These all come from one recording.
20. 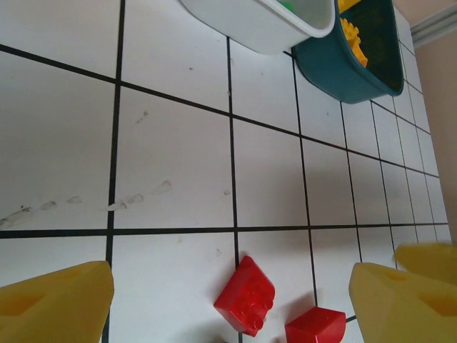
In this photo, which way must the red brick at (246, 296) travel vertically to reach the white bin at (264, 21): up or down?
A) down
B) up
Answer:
B)
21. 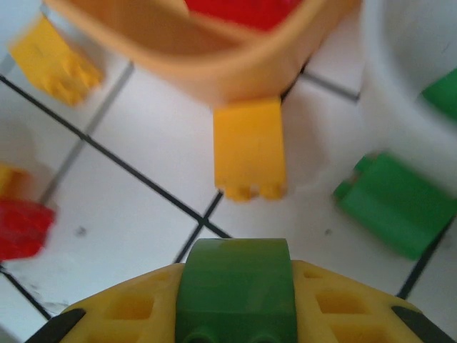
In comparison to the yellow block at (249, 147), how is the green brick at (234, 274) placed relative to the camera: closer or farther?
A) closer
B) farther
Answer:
A)
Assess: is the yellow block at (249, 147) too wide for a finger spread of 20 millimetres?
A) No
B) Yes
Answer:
B)
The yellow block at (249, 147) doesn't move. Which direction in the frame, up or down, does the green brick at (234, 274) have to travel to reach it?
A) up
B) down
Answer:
A)
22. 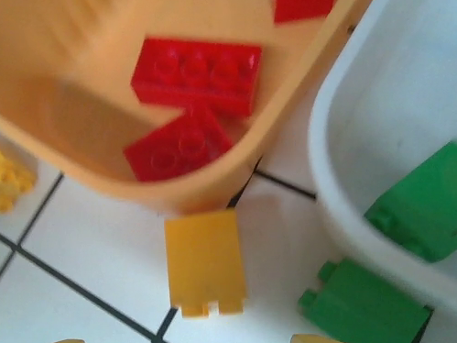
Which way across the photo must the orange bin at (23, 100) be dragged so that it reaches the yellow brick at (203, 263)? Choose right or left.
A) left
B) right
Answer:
B)
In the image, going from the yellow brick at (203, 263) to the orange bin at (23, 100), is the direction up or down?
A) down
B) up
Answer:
B)
